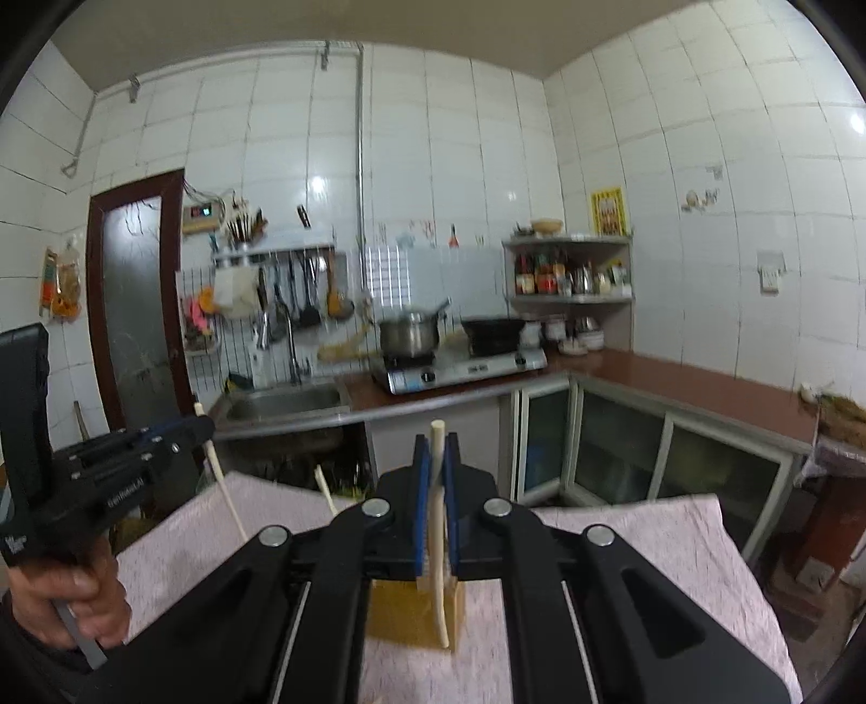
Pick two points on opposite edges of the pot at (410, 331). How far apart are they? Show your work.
True size ≈ 19.6 cm
Edge pixels: (411, 308), (422, 356)
Size in the image = √((422 - 411)² + (356 - 308)²) = 49 px
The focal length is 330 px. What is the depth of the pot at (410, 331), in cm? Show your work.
Depth = focal length × true size / size in the image = 330 × 19.6 / 49 = 132.0 cm
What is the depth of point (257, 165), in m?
1.30
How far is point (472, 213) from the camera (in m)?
1.78
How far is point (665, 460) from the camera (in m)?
0.97
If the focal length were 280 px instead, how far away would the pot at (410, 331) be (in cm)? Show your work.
Depth = focal length × true size / size in the image = 280 × 19.6 / 49 = 112.0 cm
